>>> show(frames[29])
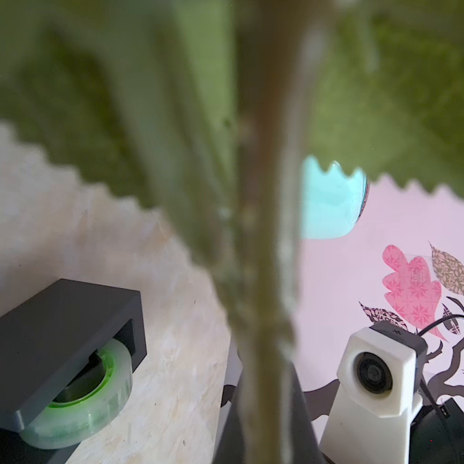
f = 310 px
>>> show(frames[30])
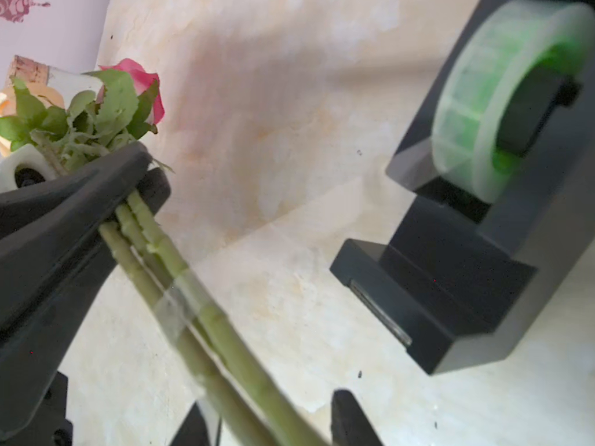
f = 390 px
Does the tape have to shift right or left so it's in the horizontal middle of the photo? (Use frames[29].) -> right
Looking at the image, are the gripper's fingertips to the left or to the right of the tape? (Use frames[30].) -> left
